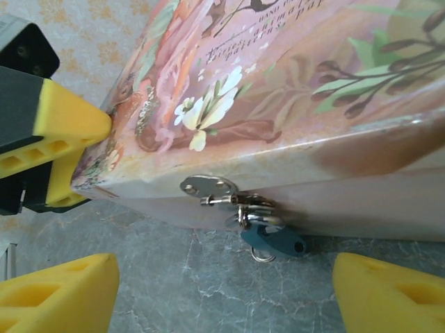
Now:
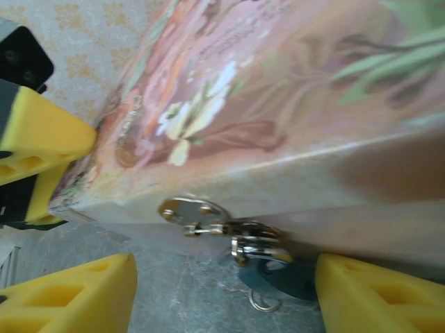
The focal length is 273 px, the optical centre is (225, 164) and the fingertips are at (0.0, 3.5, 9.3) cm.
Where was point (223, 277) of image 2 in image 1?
[229, 241]
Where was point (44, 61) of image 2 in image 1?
[51, 56]
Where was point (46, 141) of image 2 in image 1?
[70, 125]
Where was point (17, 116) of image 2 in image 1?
[45, 105]
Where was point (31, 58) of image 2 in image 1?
[40, 54]
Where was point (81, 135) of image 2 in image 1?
[99, 122]
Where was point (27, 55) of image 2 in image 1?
[36, 51]
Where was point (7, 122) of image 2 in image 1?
[37, 110]
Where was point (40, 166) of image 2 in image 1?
[64, 149]
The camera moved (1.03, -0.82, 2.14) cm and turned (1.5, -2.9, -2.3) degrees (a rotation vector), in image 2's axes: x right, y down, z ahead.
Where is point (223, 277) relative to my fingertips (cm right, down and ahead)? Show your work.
In image 1: (229, 241)
Lens distortion: small
Corrected for the turn = (229, 241) rotated by (-1.5, 2.9, 2.3) degrees = (240, 249)
Disparity in y = 249 - 277 = -28 px
Pixels from centre = 249 - 164 = 85 px
Depth = (focal length * move down - pixels from centre * move ahead) / disparity = (273 * (-0.82) - 85 * 2.14) / (-28) = (-223.86 - 181.9) / (-28) = -405.76 / (-28) = 14.5 cm
Right of the camera = (x - centre x) * depth / focal length = (223 - 225) * 14.5 / 273 = -0.1 cm
Down from the camera = (y - centre y) * depth / focal length = (277 - 164) * 14.5 / 273 = 6.0 cm
From the fingertips = (right, down, depth) - fingertips = (-0.1, 6.0, 14.5) - (0.0, 3.5, 9.3) = (-0.1, 2.5, 5.2) cm
Between the fingers? no
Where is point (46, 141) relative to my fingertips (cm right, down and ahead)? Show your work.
In image 1: (70, 125)
Lens distortion: small
Corrected for the turn = (70, 125) rotated by (-1.5, 2.9, 2.3) degrees = (90, 127)
Disparity in x = 90 - 46 = 44 px
Pixels from centre = 90 - 225 = -135 px
Depth = (focal length * move right - pixels from centre * move ahead) / disparity = (273 * 1.03 - (-135) * 2.14) / 44 = (281.19 - (-288.9)) / 44 = 570.09 / 44 = 13.0 cm
Right of the camera = (x - centre x) * depth / focal length = (46 - 225) * 13.0 / 273 = -8.5 cm
Down from the camera = (y - centre y) * depth / focal length = (141 - 164) * 13.0 / 273 = -1.1 cm
From the fingertips = (right, down, depth) - fingertips = (-8.5, -1.1, 13.0) - (0.0, 3.5, 9.3) = (-8.5, -4.6, 3.7) cm
Between the fingers? no
